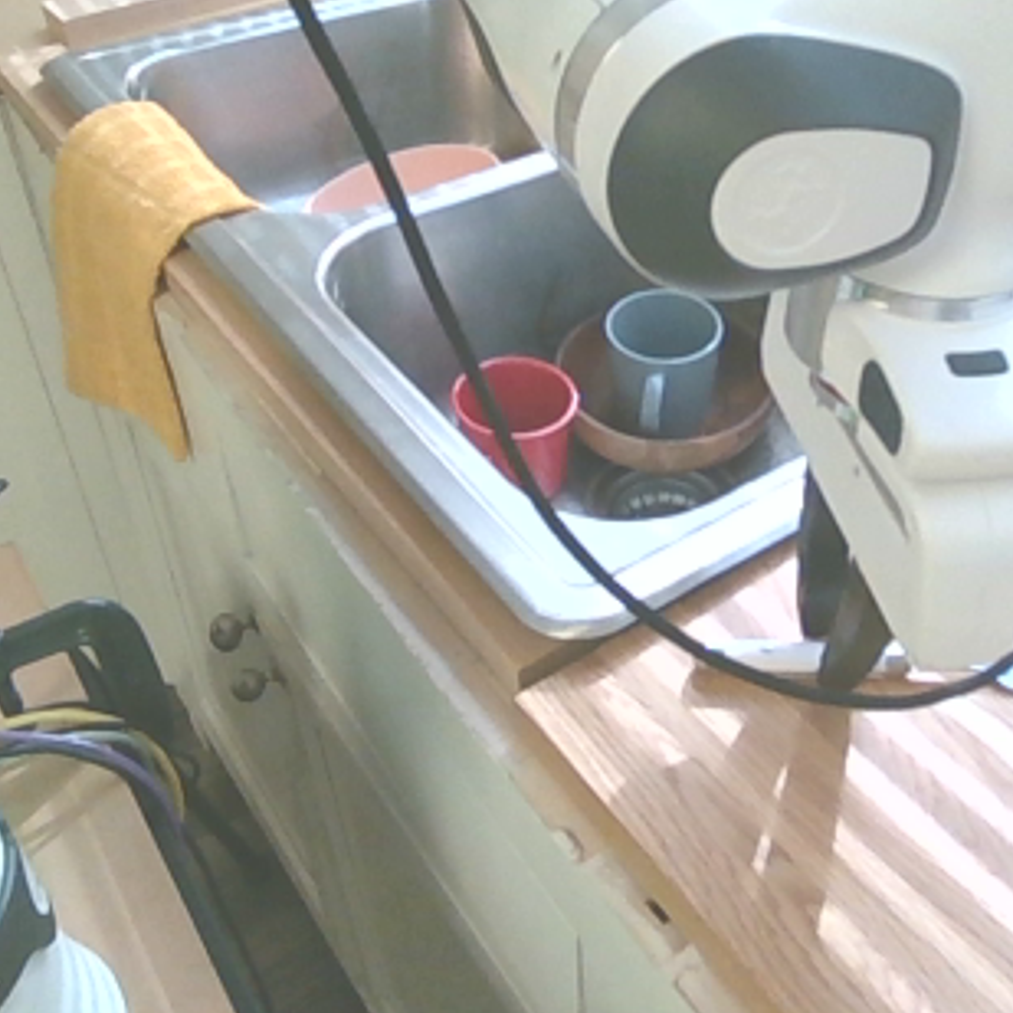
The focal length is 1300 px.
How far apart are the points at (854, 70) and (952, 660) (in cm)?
21.0
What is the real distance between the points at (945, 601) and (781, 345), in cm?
17.5
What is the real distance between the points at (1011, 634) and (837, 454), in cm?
10.3
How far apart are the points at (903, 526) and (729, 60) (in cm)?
18.9
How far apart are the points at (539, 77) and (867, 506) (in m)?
0.202
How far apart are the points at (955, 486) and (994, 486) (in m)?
0.014
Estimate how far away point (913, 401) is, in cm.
42.2
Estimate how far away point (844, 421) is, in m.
0.510
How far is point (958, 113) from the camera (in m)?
0.381
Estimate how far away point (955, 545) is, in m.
0.425
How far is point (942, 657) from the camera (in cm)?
44.6
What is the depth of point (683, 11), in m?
0.372
